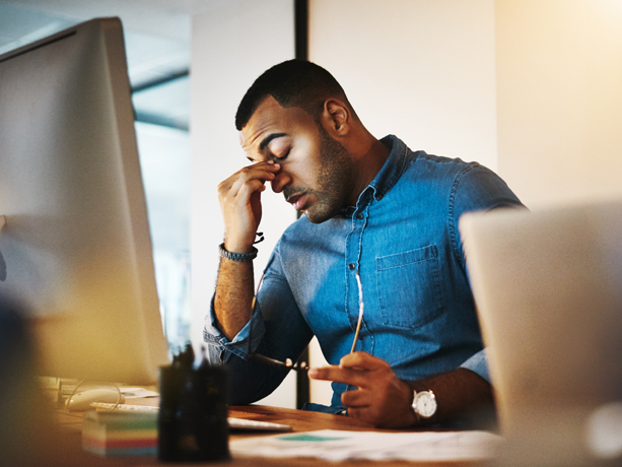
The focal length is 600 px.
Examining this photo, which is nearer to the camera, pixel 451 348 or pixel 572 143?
pixel 451 348

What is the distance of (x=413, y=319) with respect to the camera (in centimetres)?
133

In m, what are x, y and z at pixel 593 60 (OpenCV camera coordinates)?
(1.02, -0.62, 2.18)

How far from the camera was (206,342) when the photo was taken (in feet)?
4.89

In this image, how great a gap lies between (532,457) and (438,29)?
2267mm

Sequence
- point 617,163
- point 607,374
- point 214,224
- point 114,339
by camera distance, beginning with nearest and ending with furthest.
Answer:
1. point 607,374
2. point 114,339
3. point 617,163
4. point 214,224

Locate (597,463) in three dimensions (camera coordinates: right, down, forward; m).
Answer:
(0.26, 0.21, 0.55)

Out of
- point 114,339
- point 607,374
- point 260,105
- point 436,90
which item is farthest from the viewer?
point 436,90

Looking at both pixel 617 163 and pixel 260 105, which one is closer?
pixel 260 105

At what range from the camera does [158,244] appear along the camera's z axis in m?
7.63

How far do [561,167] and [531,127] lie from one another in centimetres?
19

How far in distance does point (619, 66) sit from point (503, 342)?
6.26 ft

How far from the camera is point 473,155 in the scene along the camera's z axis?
95.0 inches

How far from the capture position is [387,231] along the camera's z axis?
142 centimetres

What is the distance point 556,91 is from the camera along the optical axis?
2.25 m

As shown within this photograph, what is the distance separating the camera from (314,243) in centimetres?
157

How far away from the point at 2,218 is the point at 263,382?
2.69 ft

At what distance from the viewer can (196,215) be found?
339 centimetres

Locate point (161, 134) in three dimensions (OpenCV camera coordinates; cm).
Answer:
(-162, -108, 659)

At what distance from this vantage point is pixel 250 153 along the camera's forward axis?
1624 mm

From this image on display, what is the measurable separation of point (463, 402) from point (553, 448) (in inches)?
16.7

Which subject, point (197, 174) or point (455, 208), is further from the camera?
point (197, 174)

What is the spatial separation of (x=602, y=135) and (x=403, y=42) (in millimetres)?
955
